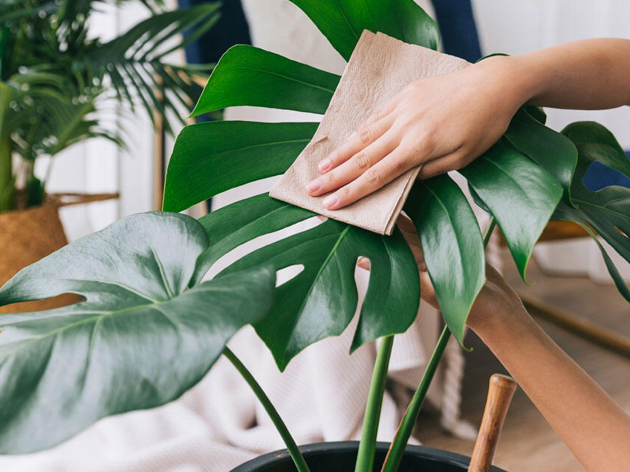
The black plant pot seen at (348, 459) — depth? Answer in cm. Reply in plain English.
The depth of the black plant pot seen at (348, 459) is 74.4 cm.
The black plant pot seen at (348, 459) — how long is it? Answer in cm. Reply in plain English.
From one end to the other, the black plant pot seen at (348, 459) is roughly 21.8 cm.
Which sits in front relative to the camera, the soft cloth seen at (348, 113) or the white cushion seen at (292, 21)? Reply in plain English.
Looking at the soft cloth seen at (348, 113) and the white cushion seen at (292, 21), what sits nearer the lens is the soft cloth.
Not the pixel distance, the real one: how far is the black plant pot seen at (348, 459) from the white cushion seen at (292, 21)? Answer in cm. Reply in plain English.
The segment joining the black plant pot seen at (348, 459) and the white cushion seen at (292, 21) has a length of 135.0 cm.
